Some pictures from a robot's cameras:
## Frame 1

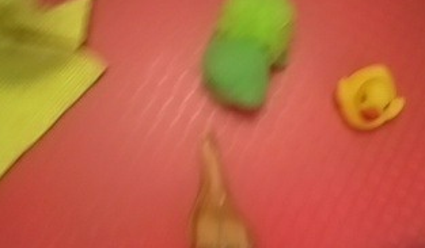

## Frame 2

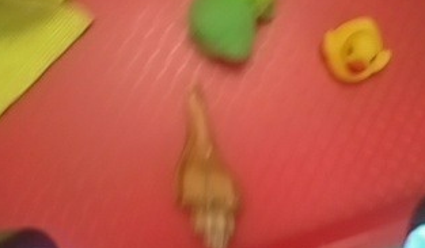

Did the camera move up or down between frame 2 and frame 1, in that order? up
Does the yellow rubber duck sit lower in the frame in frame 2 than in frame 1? no
